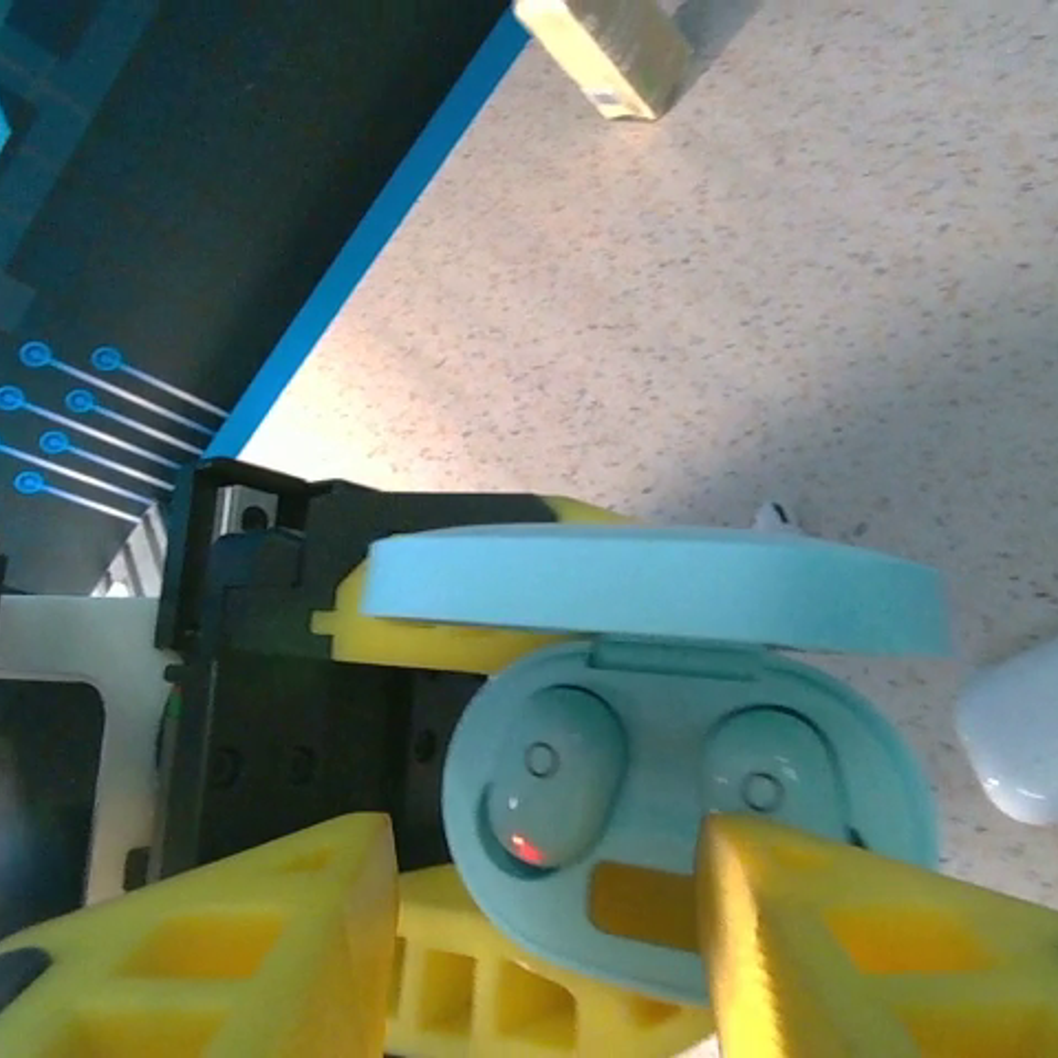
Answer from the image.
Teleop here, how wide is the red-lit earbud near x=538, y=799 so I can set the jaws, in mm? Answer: 15 mm
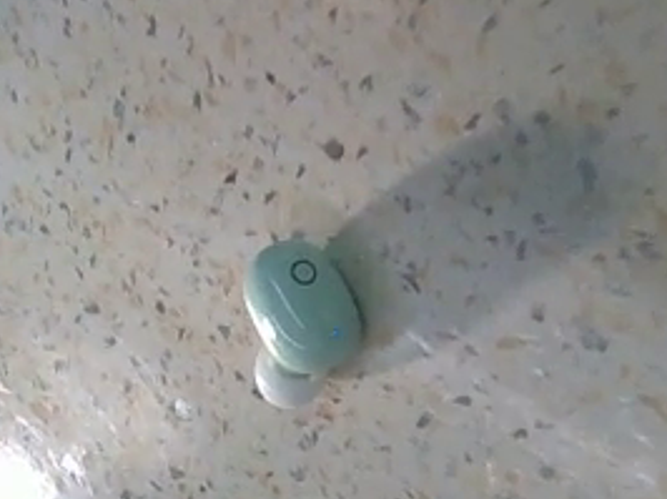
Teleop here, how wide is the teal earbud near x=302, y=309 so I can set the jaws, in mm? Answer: 16 mm
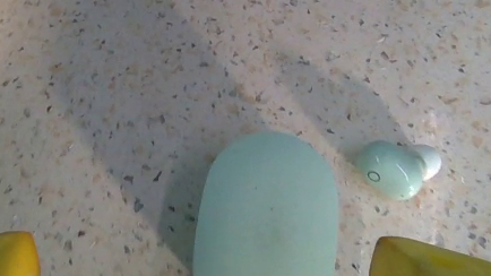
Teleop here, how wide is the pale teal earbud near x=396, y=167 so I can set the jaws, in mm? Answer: 19 mm
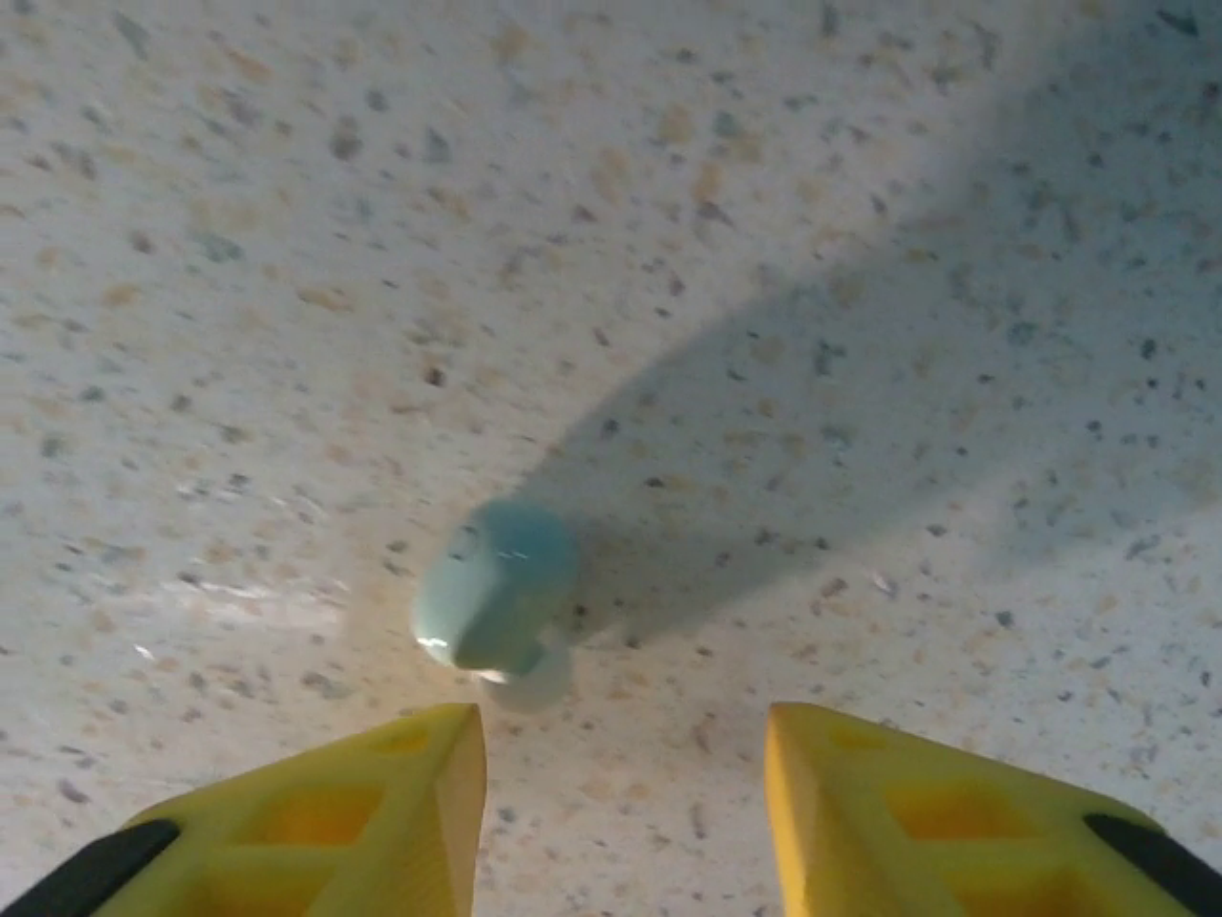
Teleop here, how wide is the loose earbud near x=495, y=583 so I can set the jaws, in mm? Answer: 16 mm
